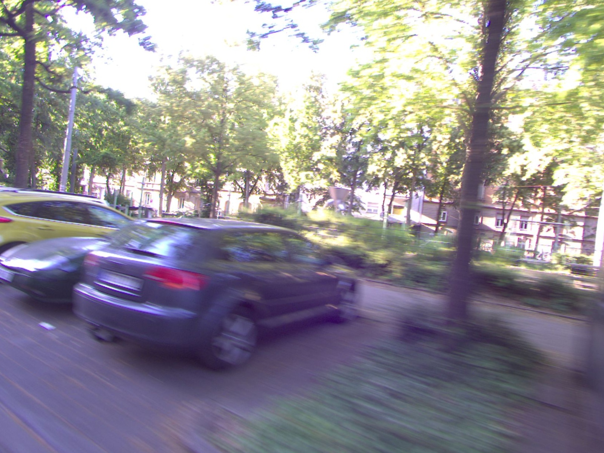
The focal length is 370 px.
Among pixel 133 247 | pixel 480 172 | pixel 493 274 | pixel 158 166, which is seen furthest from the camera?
pixel 158 166

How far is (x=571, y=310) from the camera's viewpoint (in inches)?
303

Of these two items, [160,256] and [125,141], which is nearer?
[160,256]

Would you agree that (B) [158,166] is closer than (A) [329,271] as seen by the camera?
No

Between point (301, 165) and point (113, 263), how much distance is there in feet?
91.7

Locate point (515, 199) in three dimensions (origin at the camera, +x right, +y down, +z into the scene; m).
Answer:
(22.81, -2.78, 38.41)

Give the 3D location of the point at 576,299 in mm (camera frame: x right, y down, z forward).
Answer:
(6122, 1565, 7879)

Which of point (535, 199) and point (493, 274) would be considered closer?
point (493, 274)

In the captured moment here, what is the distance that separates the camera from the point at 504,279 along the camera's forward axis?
8456mm

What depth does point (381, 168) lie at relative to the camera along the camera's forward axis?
34.5 m

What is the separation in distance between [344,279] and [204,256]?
2662mm

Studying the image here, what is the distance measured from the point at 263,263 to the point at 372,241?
729 cm

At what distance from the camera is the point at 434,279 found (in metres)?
9.27

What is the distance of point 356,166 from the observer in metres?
37.6

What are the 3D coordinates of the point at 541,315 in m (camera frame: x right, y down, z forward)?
(5.13, 1.83, 7.60)

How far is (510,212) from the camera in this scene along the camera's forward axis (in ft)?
126

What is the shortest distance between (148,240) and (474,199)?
11.2ft

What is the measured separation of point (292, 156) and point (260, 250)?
2590cm

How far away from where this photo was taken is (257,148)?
62.2ft

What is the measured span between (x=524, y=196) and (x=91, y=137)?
138 ft

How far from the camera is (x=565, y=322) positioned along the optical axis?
7.14 meters

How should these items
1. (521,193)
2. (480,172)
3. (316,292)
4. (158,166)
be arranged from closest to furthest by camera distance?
1. (480,172)
2. (316,292)
3. (521,193)
4. (158,166)

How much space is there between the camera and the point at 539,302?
803cm
